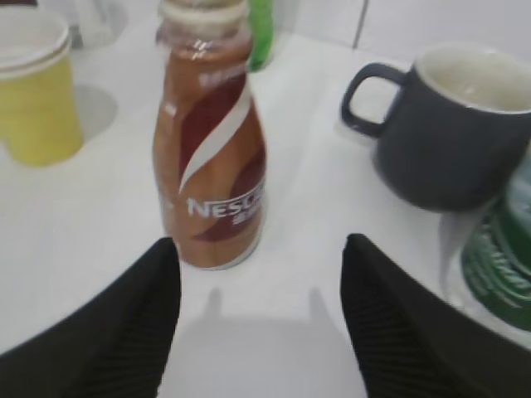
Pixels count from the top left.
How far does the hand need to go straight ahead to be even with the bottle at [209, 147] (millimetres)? Approx. 40 millimetres
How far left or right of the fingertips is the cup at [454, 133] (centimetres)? Right: 9.9 centimetres
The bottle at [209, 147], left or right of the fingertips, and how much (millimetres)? Left: 19 millimetres
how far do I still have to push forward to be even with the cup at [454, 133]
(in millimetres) Approx. 98 millimetres
